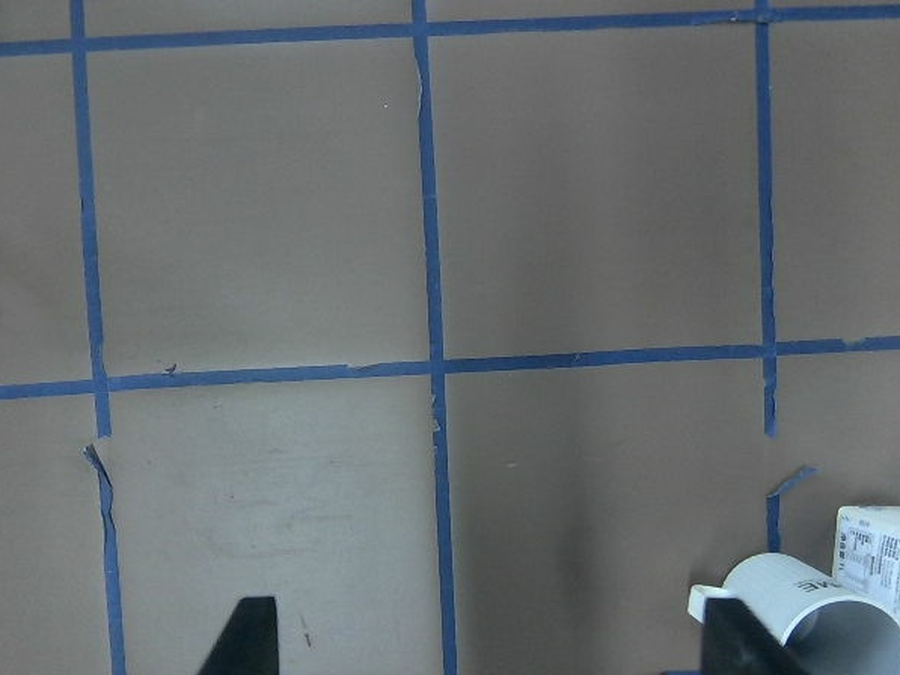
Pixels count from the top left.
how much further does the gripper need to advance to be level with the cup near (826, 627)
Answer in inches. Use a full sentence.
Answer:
Looking down the gripper's axis, the fingertips are behind the cup near (826, 627) by 12.5 in.
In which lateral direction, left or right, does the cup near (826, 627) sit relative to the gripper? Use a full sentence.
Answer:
To center on the cup near (826, 627), the arm must translate right.
